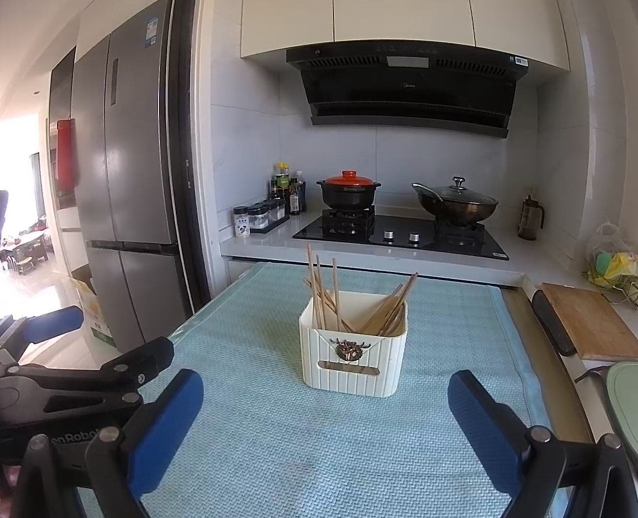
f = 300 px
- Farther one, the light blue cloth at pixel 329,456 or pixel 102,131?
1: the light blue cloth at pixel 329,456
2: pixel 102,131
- 2
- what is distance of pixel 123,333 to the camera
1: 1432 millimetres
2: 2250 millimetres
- 1
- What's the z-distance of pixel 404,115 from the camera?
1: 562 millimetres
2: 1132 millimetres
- 2
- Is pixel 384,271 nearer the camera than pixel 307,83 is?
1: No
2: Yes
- 2
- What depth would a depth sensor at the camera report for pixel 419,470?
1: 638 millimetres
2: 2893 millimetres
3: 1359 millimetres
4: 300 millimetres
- 4
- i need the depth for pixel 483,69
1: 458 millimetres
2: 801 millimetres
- 2
